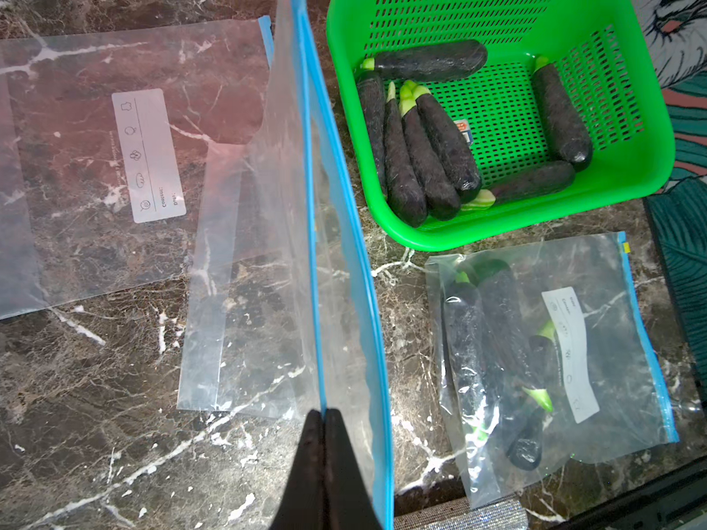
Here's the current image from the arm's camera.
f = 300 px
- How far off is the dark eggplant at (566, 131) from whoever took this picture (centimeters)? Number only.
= 39.1
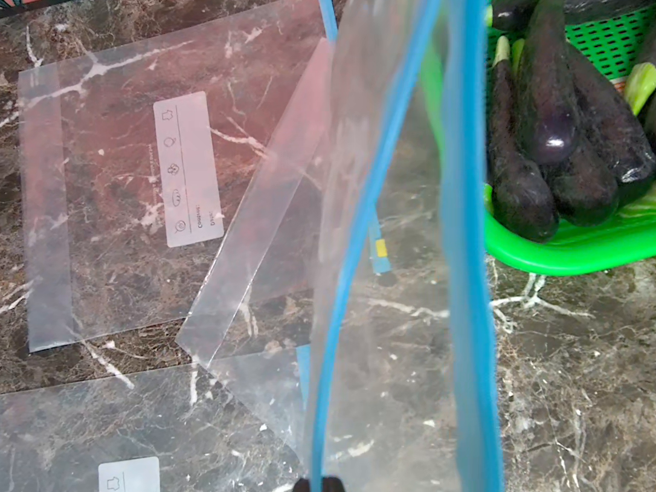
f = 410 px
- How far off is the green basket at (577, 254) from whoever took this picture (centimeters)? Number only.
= 24.1
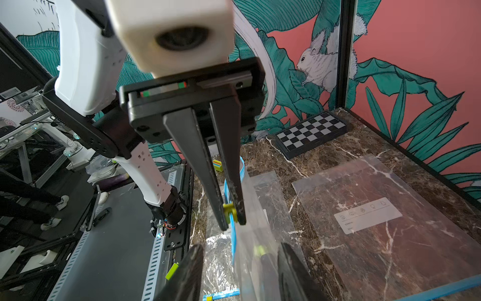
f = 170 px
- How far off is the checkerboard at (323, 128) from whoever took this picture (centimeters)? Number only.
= 63.3
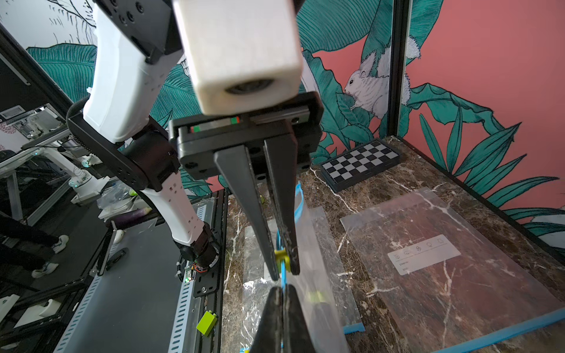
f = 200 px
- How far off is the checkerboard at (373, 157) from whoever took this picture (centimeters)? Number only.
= 67.2
